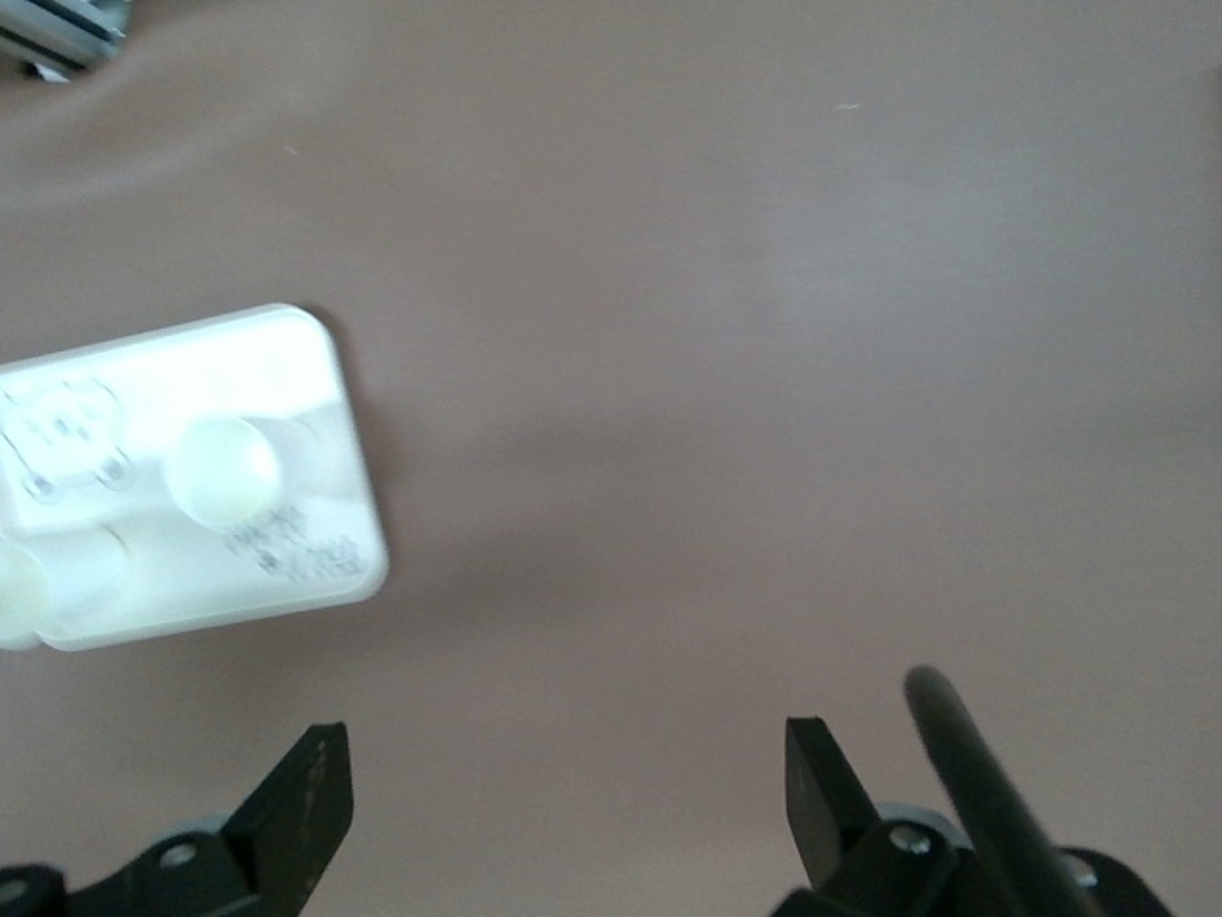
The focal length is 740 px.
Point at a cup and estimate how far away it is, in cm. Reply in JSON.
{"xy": [235, 467], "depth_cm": 49.4}
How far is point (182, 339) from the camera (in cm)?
54.4
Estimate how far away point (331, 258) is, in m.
0.53
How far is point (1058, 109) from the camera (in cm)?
46.5
